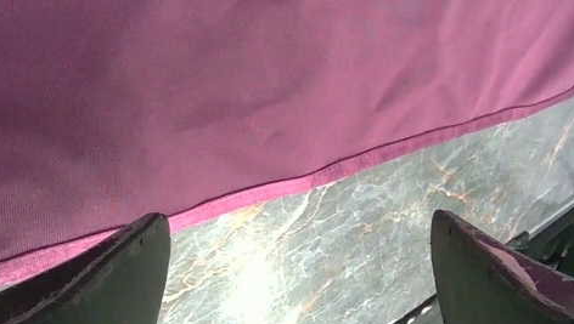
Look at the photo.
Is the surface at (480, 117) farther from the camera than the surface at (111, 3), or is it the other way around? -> the surface at (480, 117)
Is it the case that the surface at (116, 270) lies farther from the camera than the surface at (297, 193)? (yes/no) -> no
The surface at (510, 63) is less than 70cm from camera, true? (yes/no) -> yes
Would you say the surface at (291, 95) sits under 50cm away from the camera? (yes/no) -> yes
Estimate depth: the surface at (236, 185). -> approximately 19.4cm
